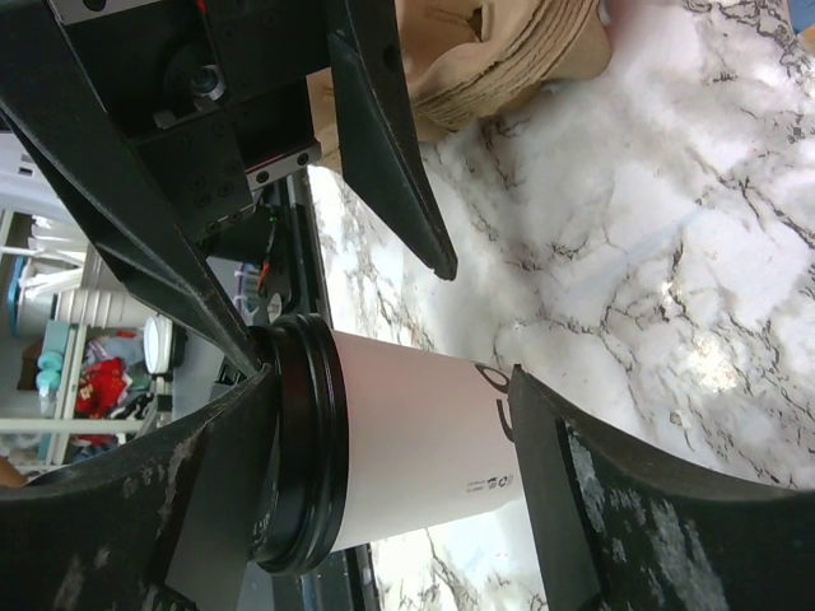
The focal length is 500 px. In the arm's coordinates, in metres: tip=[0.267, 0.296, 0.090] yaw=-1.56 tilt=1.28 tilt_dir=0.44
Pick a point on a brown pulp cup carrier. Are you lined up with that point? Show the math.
Brown pulp cup carrier: pixel (476, 56)
Going straight down, the gripper lands at: (575, 378)
Offset right in the picture ≈ 0.011 m, ignoring height (the point only appears left of the landing spot because of the viewpoint)
Offset up in the picture ≈ 0.113 m
Picture right, in the arm's axes = (cos(yaw), sin(yaw)) = (cos(-1.56), sin(-1.56)) = (0.011, -1.000)
Picture up, in the arm's axes = (-sin(yaw), cos(yaw)) = (1.000, 0.011)
Move = offset right * picture right + offset up * picture up = 0.011 * (0.011, -1.000) + 0.113 * (1.000, 0.011) = (0.113, -0.010) m
Target = tip + move = (0.267, 0.296) + (0.113, -0.010) = (0.380, 0.286) m
Length of the move = sqrt(0.113^2 + (-0.010)^2) = 0.113 m
Lined up (within 0.02 m)? 0.113 >= 0.02, so no
